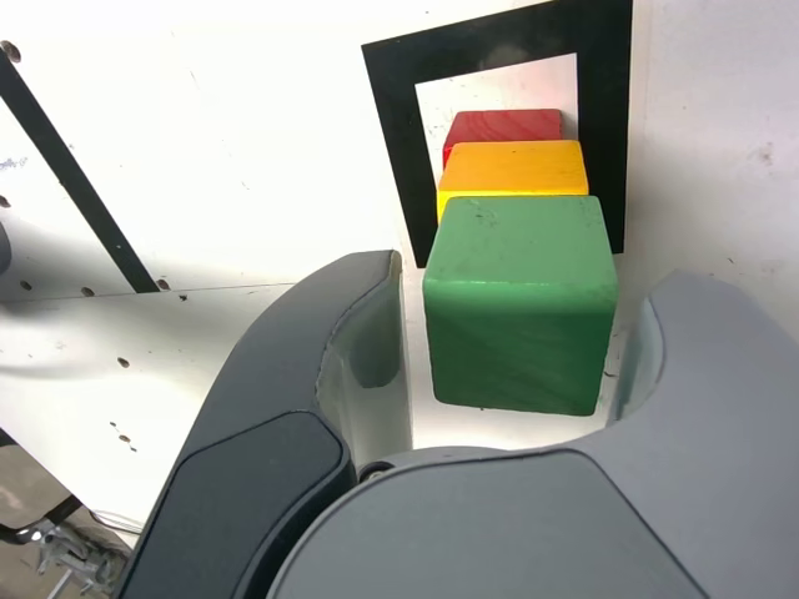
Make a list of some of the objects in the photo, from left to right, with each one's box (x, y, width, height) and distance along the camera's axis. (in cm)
green wooden block: [423, 196, 195, 220]; 9.8 cm
yellow wooden block: [437, 140, 151, 81]; 14.1 cm
red wooden block: [443, 109, 120, 57]; 18.1 cm

